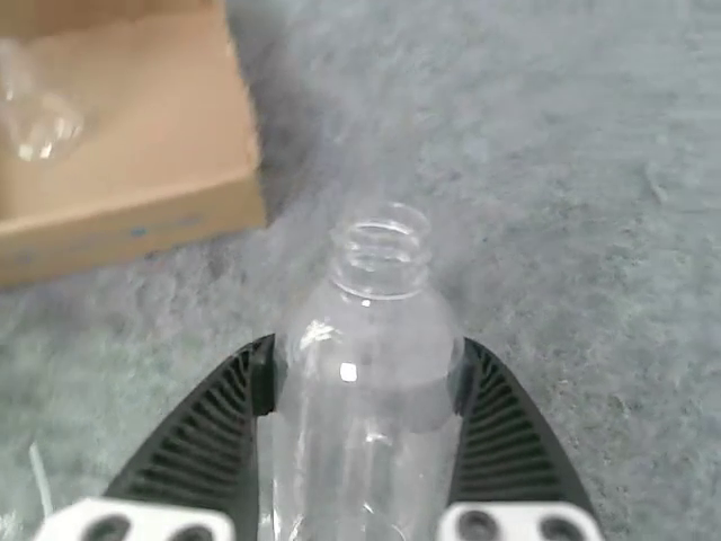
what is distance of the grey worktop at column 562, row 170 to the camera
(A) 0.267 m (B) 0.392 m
A
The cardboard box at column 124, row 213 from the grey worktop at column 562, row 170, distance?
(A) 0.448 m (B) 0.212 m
B
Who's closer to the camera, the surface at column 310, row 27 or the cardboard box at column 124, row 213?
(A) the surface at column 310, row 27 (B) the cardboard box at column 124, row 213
B
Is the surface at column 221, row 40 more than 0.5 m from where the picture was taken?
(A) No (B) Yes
A
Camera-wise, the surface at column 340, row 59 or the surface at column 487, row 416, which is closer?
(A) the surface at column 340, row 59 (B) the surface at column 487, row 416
B
